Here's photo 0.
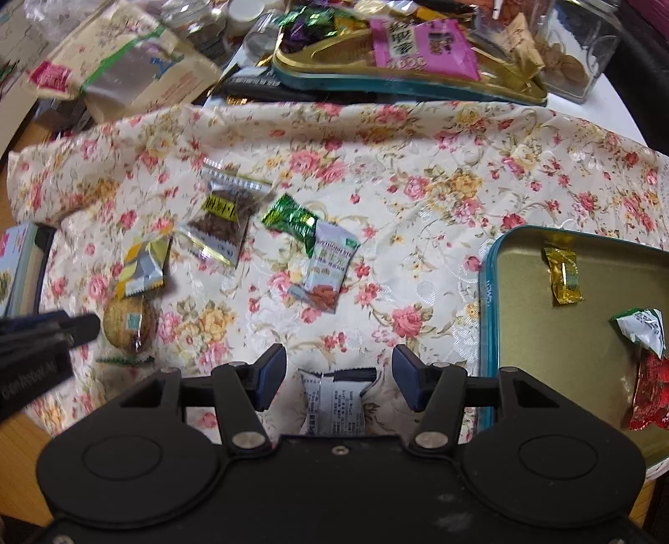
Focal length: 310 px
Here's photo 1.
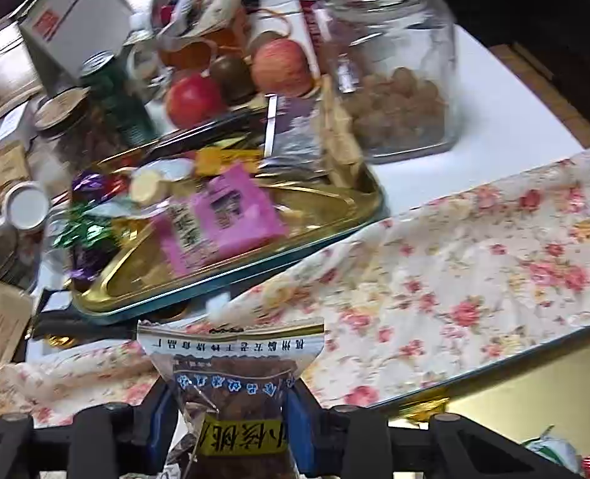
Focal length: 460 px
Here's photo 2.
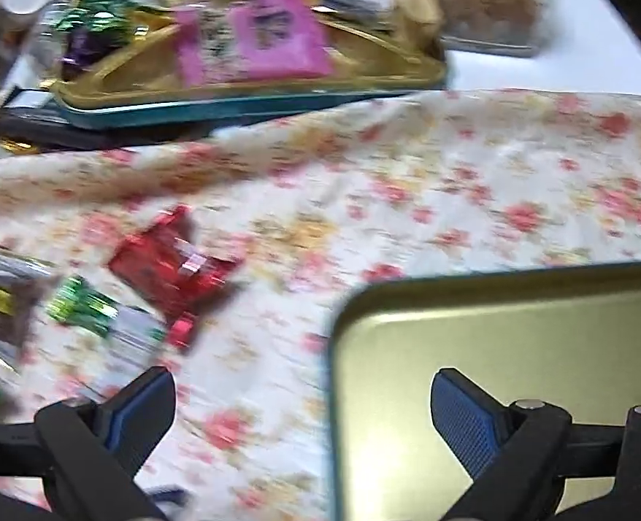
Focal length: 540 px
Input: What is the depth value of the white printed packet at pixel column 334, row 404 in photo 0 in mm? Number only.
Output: 182
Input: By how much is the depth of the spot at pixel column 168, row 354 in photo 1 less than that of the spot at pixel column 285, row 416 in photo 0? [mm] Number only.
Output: 80
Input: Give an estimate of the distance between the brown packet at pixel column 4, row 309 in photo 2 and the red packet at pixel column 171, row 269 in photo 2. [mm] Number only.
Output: 112
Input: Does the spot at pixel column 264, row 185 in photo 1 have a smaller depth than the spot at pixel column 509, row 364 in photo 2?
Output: No
